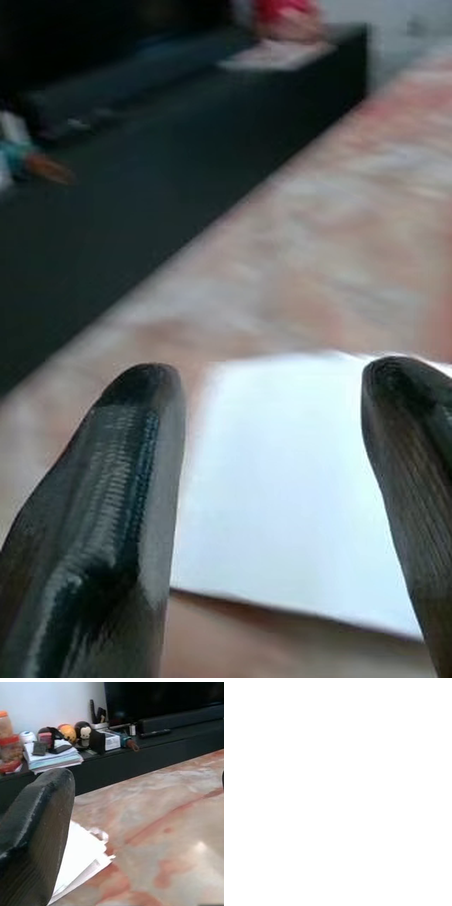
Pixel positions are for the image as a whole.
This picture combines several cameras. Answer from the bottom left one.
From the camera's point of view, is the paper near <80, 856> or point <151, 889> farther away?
the paper near <80, 856>

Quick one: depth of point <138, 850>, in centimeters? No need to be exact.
approx. 28 centimeters

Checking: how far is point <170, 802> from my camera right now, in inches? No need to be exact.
approx. 14 inches

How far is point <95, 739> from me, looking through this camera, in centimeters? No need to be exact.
approx. 107 centimeters

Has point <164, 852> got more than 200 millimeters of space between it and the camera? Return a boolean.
true

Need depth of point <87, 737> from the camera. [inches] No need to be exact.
approx. 49 inches

